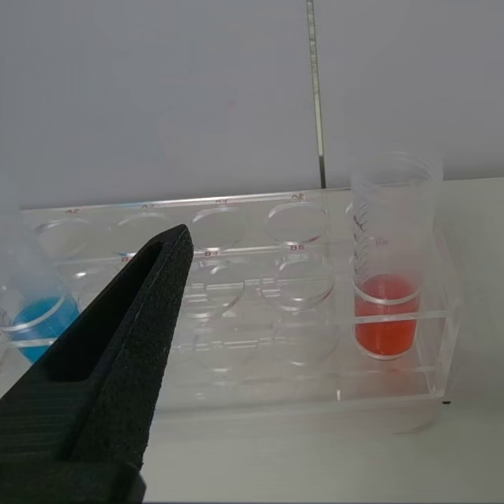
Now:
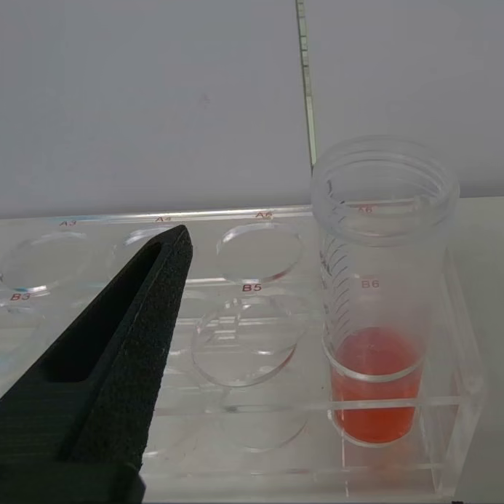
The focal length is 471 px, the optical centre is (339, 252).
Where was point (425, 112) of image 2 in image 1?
[413, 110]
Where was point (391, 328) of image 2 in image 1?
[399, 269]
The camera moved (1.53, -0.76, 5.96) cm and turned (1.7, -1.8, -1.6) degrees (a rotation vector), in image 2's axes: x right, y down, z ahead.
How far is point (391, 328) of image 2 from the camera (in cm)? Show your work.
Match in image 1: (399, 269)
Lens distortion: small
Without the rotation = (399, 269) rotated by (-1.7, 1.8, 1.6) degrees = (414, 285)
Shift in y = 285 − 328 = -43 px
Pixels from centre = 285 − 252 = 33 px
Depth = (focal length × move down − pixels from centre × move ahead) ÷ shift = (471 × (-0.76) − 33 × 5.96) ÷ (-43) = (-357.96 − 196.68) ÷ (-43) = -554.64 ÷ (-43) = 12.9 cm
